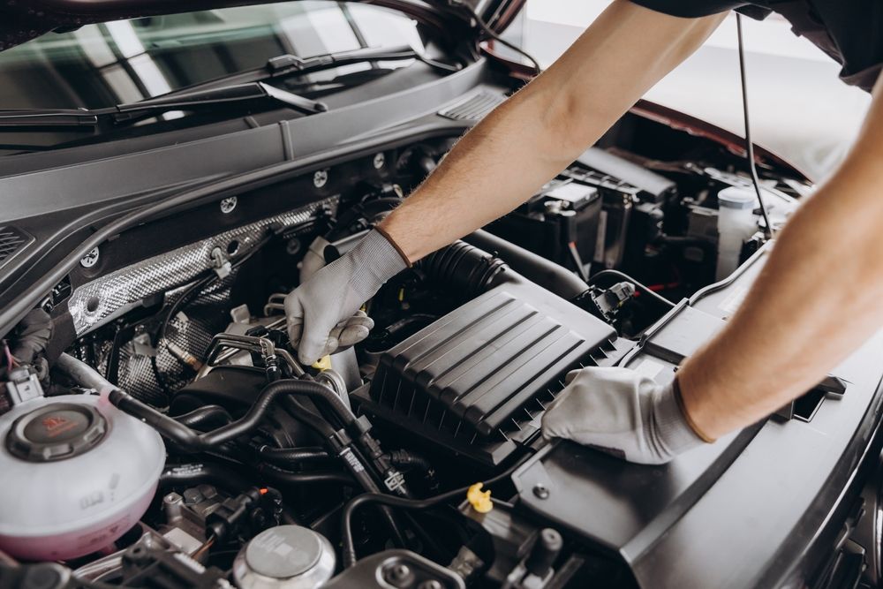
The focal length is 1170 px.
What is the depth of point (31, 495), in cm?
103.8
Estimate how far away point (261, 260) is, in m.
1.565
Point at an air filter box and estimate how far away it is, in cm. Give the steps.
Position in the image: (486, 369)
Endpoints: (379, 417), (601, 321)
Size in the image = √((601 − 379)² + (417 − 321)²) = 242 px
Actual size ≈ 27.2 cm
Distance = focal length × actual size / size in the image = 1170 × 27.2 / 242 = 131.5 cm
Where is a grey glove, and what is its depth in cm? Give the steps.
Position in the image: (620, 416)
Endpoints: (554, 400), (701, 439)
Size in the image = √((701 − 554)² + (439 − 400)²) = 152 px
Actual size ≈ 15.5 cm
Distance = focal length × actual size / size in the image = 1170 × 15.5 / 152 = 119.3 cm
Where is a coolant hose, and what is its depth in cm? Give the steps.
Position in the image: (232, 427)
Endpoints: (114, 404), (342, 401)
Size in the image = √((342 − 114)² + (404 − 401)²) = 228 px
Actual size ≈ 22.7 cm
Distance = focal length × actual size / size in the image = 1170 × 22.7 / 228 = 116.5 cm
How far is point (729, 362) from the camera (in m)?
1.081
